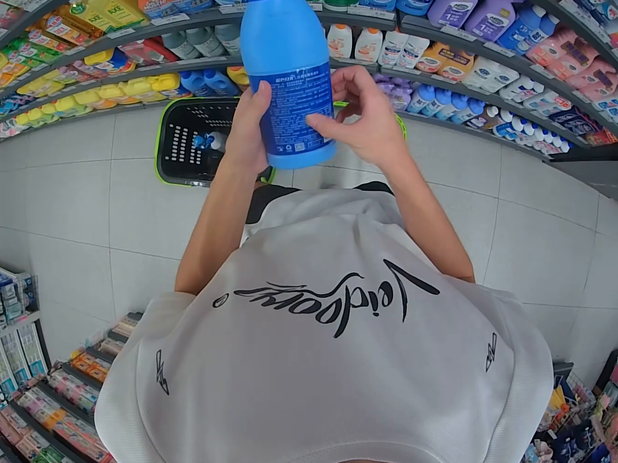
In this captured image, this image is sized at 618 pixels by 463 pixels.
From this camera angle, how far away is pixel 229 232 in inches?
14.74

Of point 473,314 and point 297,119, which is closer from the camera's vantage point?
point 473,314

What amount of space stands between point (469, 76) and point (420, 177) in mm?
814

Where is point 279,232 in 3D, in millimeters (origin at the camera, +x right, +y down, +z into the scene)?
(-45, 1, 431)

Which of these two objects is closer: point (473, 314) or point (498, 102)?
point (473, 314)

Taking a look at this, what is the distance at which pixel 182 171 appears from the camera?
1178 mm

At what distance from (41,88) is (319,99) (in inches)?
65.68

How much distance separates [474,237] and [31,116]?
3.155 meters

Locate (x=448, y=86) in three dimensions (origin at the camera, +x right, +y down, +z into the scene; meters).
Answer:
(0.585, -0.584, 0.940)

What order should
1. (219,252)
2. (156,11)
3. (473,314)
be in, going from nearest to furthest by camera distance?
(473,314) → (219,252) → (156,11)

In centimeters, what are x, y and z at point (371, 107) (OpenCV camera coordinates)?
(6.9, -13.1, 27.6)

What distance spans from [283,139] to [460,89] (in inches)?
39.96

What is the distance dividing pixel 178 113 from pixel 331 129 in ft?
3.611

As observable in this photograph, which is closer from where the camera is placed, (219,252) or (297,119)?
(297,119)

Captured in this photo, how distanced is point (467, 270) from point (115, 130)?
1994 millimetres

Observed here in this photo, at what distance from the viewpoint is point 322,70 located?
26.4 cm

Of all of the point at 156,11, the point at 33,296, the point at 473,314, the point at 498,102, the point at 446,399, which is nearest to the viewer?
the point at 446,399

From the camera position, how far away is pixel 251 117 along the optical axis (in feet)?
0.878

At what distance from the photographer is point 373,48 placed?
769 mm

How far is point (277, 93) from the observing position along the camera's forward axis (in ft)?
0.860

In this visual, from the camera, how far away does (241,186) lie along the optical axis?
0.345 metres

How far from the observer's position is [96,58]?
2.360ft

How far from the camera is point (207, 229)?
14.19 inches
